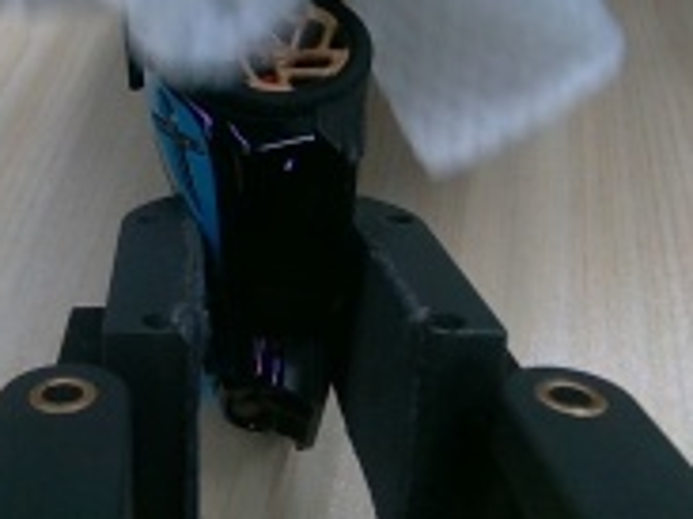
1. camera distance: the small dark cylinder @ (282, 210) less than the point at (153, 157)?
[A] Yes [B] No
[A] Yes
2. I'm trying to figure out if the point at (369, 1) or the point at (338, 448) is closer to the camera. Which?
[A] the point at (338, 448) [B] the point at (369, 1)
[B] the point at (369, 1)
3. Check which of the point at (660, 176) and the point at (319, 251) is farther from the camera.
[A] the point at (319, 251) [B] the point at (660, 176)
[B] the point at (660, 176)
4. Depth estimate for the point at (350, 111), please.
[A] 9 centimetres [B] 37 centimetres [C] 18 centimetres [D] 4 centimetres
[A] 9 centimetres
5. Tell me how far into the scene the point at (278, 278) sits, measured from the camera.
[A] 16 centimetres [B] 9 centimetres
[B] 9 centimetres
